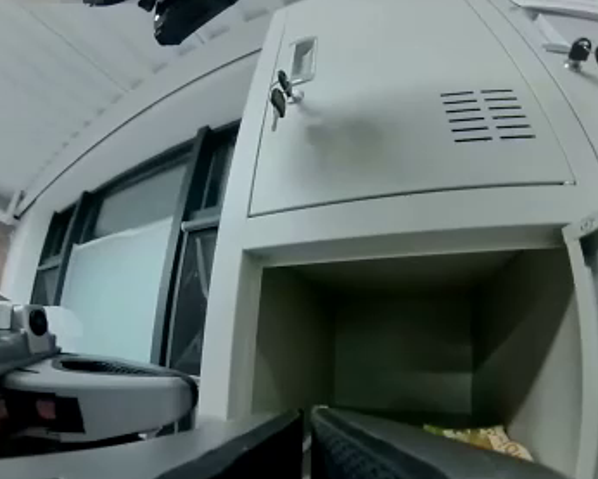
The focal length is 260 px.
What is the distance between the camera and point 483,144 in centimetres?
17.2

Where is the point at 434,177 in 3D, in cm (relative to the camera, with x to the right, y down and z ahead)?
(9.8, -4.7, 17.7)

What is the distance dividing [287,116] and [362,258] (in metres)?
0.168

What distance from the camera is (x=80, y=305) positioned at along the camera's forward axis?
5.696 feet

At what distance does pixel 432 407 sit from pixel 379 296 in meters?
0.263

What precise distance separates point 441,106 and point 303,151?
127mm

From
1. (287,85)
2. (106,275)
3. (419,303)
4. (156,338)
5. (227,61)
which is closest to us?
(287,85)

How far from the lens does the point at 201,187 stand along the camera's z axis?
1554 millimetres

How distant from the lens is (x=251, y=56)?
1.310 meters

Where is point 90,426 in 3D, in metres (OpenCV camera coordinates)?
(-0.109, 0.091, 0.093)

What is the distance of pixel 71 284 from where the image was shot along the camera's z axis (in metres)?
1.926

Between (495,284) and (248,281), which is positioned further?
(495,284)

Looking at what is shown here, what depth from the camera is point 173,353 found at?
111.7 cm

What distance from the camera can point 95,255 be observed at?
186.8cm

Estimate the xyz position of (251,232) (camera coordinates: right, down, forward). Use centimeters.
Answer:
(-4.1, -0.6, 22.3)

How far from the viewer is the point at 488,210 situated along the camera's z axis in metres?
0.153

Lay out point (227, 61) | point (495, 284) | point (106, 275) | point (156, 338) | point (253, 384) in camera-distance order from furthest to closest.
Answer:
point (106, 275), point (227, 61), point (156, 338), point (495, 284), point (253, 384)

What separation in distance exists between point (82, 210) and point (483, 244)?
314.7 centimetres

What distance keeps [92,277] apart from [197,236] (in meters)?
1.209

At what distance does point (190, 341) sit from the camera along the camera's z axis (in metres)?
1.232

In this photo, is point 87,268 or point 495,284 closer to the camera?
point 495,284

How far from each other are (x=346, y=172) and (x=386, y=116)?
0.066 metres

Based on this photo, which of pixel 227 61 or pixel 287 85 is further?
pixel 227 61
